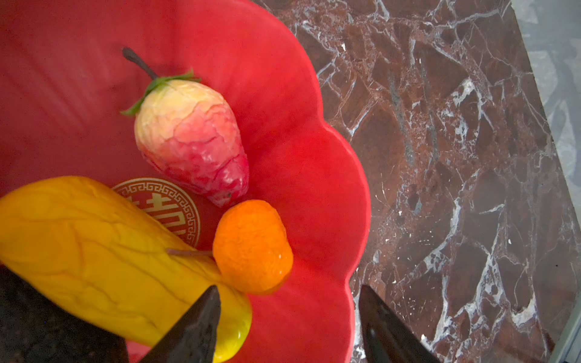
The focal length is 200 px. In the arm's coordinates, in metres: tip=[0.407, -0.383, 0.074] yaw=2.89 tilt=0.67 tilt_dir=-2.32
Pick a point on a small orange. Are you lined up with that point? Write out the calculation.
Small orange: at (253, 252)
Spot straight below the gripper: (280, 289)
Offset right in the picture ≈ -0.014 m
Offset up in the picture ≈ 0.018 m
Picture right, in the arm's axes = (cos(yaw), sin(yaw)) = (cos(2.89), sin(2.89)) = (-0.969, 0.249)
Picture up, in the arm's axes = (-sin(yaw), cos(yaw)) = (-0.249, -0.969)
Move = offset right * picture right + offset up * picture up = -0.014 * (-0.969, 0.249) + 0.018 * (-0.249, -0.969) = (0.009, -0.021) m
New position = tip + move = (0.407, -0.383) + (0.009, -0.021) = (0.416, -0.404) m
Length of the move = sqrt(0.009^2 + (-0.021)^2) = 0.023 m
Lined up (within 0.02 m)? 0.023 >= 0.02, so no
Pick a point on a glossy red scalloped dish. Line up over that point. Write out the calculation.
Glossy red scalloped dish: at (69, 81)
Spot straight below the gripper: (280, 289)
Offset right in the picture ≈ -0.104 m
Offset up in the picture ≈ 0.099 m
Picture right, in the arm's axes = (cos(yaw), sin(yaw)) = (cos(2.89), sin(2.89)) = (-0.969, 0.249)
Picture up, in the arm's axes = (-sin(yaw), cos(yaw)) = (-0.249, -0.969)
Move = offset right * picture right + offset up * picture up = -0.104 * (-0.969, 0.249) + 0.099 * (-0.249, -0.969) = (0.076, -0.122) m
New position = tip + move = (0.407, -0.383) + (0.076, -0.122) = (0.483, -0.505) m
Length of the move = sqrt(0.076^2 + (-0.122)^2) = 0.144 m
Already lined up (within 0.02 m)? 0.144 >= 0.02, so no
